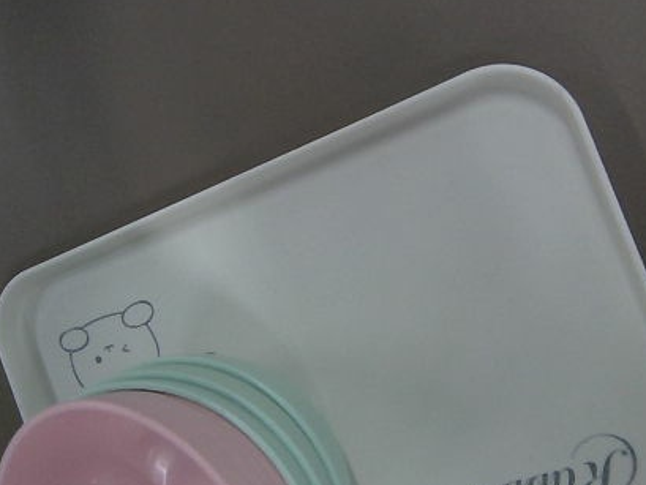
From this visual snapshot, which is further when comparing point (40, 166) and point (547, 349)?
point (40, 166)

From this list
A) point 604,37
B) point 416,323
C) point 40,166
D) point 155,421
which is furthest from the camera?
point 40,166

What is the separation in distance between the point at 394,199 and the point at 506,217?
0.158ft

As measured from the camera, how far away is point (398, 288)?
32.2cm

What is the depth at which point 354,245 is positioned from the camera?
0.33 meters

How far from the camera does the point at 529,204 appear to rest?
11.87 inches

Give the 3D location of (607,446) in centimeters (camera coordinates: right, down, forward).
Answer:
(11.6, 8.3, 30.3)

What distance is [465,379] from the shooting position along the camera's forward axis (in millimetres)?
318

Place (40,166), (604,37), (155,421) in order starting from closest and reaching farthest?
1. (155,421)
2. (604,37)
3. (40,166)

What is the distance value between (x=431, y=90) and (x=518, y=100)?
0.04 m

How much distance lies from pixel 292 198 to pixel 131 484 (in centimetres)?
14.2

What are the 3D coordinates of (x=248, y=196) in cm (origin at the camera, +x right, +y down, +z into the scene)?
(-3.5, -2.1, 34.0)

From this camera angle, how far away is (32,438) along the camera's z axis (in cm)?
27.3

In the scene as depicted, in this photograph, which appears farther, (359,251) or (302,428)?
(359,251)

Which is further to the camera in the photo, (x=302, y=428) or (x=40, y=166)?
(x=40, y=166)

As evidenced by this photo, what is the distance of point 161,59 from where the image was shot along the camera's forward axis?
13.70 inches

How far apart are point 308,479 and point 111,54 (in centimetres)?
22.0

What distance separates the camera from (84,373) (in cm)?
37.8

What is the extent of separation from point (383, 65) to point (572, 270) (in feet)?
0.39

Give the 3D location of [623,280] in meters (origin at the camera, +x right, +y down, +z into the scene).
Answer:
(0.120, 0.015, 0.294)

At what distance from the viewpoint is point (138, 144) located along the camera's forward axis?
0.36m

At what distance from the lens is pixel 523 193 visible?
0.30 meters

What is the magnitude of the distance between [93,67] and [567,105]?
22.5 cm
